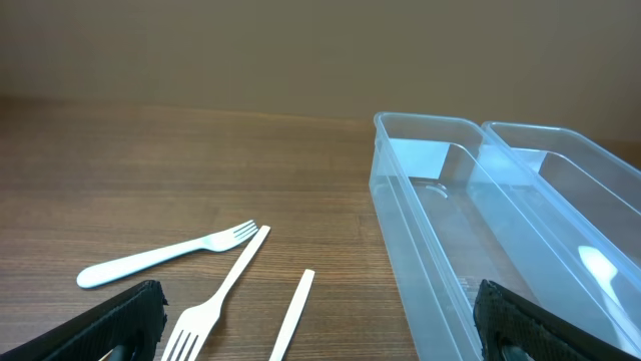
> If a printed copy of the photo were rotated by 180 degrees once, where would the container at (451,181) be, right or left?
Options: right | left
left
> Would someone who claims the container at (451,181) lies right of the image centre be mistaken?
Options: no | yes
no
